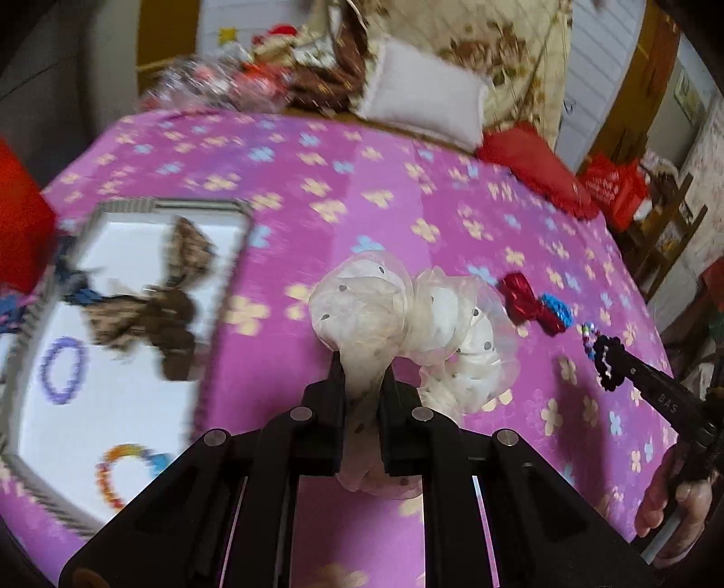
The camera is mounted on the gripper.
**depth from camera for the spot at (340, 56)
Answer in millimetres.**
Somewhere near 607 mm.

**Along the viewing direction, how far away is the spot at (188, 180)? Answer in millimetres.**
Estimated at 327 mm.

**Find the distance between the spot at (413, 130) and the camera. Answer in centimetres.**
71.5 cm, roughly.

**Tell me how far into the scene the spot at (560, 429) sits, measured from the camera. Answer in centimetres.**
About 21.2 cm from the camera.

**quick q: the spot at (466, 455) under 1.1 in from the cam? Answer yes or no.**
no

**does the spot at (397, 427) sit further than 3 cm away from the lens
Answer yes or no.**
yes

